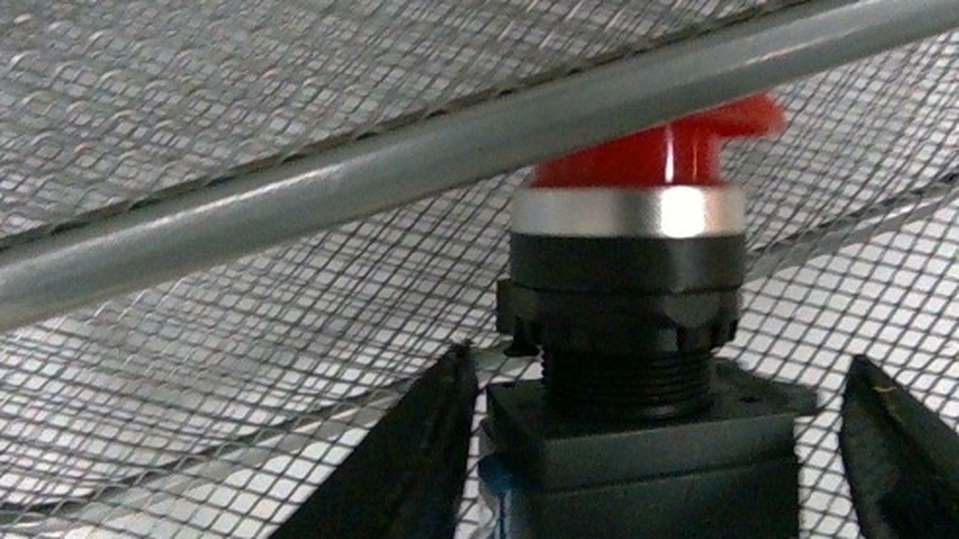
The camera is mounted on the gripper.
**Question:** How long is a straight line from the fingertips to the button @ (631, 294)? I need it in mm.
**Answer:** 16mm, roughly.

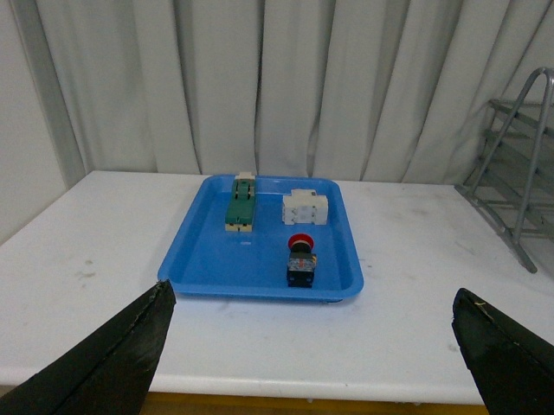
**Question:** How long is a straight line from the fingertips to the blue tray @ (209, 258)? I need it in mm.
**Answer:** 429mm, roughly.

